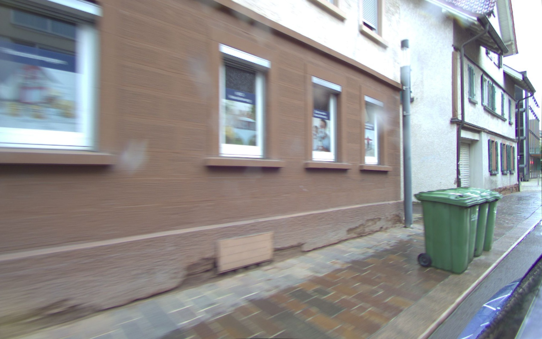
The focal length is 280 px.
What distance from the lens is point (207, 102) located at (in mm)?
3553

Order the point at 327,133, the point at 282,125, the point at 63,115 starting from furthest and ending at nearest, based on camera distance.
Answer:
1. the point at 327,133
2. the point at 282,125
3. the point at 63,115

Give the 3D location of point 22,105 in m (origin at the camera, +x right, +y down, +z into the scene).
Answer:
(-2.25, -0.53, 2.57)

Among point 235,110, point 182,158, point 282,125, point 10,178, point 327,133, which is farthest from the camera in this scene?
point 327,133

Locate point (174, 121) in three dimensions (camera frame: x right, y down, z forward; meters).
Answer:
(-1.09, -0.51, 3.29)

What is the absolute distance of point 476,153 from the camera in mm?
12686

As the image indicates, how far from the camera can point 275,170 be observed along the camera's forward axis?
4.29 meters

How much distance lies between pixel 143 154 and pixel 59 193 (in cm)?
82

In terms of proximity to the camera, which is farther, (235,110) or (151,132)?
(235,110)

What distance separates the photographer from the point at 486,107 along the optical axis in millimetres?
12875

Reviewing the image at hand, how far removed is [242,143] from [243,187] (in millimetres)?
650

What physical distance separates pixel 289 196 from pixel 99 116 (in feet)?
9.26

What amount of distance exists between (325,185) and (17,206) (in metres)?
4.17

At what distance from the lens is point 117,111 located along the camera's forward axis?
9.43ft

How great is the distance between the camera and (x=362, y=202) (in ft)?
19.4

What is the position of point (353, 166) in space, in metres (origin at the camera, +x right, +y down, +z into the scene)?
(1.72, 0.00, 5.65)

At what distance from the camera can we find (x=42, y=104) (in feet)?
8.71

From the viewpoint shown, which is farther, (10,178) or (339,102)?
(339,102)

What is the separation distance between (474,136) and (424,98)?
2.95 m

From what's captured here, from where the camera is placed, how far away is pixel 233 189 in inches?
150

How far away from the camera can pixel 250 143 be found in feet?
13.8

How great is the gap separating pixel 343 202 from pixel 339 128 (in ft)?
4.58

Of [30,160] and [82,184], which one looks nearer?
[30,160]
